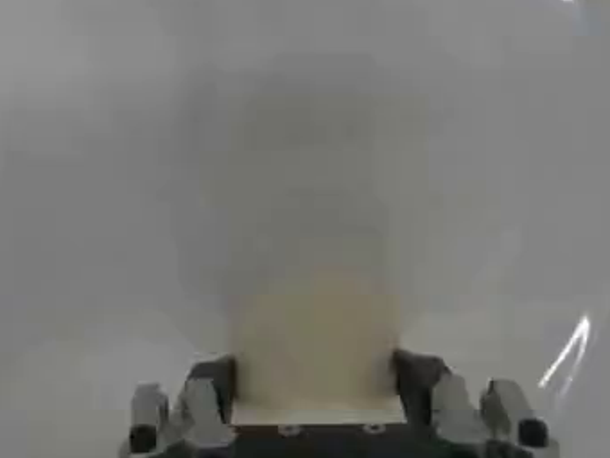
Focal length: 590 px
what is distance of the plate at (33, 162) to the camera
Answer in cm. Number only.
20.9
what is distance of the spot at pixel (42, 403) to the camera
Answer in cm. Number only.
21.0
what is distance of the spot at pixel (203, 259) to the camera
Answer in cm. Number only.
22.8
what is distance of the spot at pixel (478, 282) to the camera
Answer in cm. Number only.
26.5
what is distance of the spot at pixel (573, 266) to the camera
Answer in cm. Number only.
28.2
